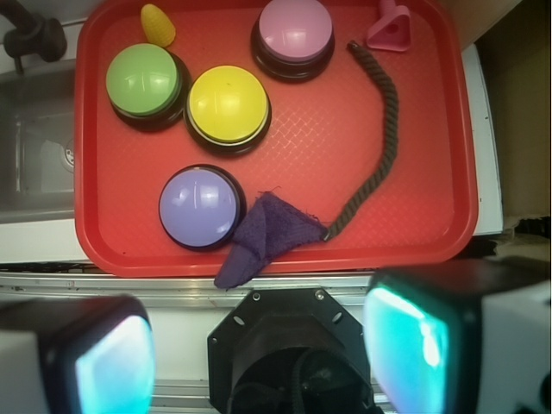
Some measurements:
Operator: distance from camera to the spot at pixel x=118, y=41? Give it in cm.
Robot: 29.4
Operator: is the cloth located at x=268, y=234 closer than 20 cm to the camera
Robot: No.
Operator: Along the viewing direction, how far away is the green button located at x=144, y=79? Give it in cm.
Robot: 25.7
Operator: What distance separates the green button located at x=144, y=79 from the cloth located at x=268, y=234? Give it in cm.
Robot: 18.5
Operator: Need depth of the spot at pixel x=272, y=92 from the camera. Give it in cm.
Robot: 29.6
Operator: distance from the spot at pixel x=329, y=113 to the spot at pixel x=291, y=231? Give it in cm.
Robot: 13.1
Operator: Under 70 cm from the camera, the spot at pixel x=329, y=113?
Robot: Yes.
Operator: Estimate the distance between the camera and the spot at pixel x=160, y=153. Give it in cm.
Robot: 29.0
